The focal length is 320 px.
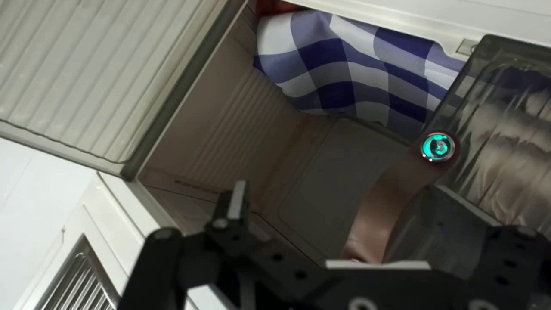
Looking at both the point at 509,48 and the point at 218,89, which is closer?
the point at 509,48

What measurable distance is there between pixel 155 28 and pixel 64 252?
0.215 meters

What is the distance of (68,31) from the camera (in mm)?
219

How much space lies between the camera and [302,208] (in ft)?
1.642

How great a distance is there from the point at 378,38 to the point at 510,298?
0.682ft

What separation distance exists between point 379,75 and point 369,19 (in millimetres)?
116

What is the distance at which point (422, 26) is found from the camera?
0.608ft

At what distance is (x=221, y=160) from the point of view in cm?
41.3

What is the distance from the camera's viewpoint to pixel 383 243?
14.6cm

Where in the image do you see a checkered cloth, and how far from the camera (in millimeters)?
(357,68), 334 millimeters

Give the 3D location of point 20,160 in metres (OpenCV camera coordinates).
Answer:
(-0.838, 0.018, 1.035)

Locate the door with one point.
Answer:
(508, 159)

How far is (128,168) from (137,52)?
99 millimetres

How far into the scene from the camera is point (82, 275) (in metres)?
0.266

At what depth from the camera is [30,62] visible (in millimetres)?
214

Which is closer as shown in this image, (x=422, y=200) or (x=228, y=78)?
(x=422, y=200)

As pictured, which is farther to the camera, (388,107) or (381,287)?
(388,107)

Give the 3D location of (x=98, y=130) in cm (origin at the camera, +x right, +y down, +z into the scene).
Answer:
(-14.2, -2.0, 25.2)

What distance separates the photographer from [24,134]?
0.741 ft
